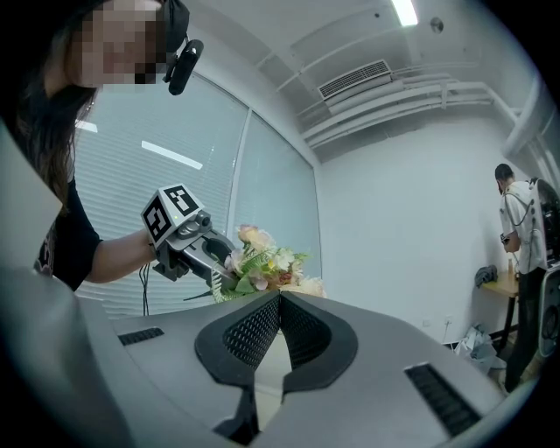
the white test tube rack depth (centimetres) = Not visible
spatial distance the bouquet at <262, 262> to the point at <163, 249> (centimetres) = 15.3
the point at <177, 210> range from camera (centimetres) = 16.6
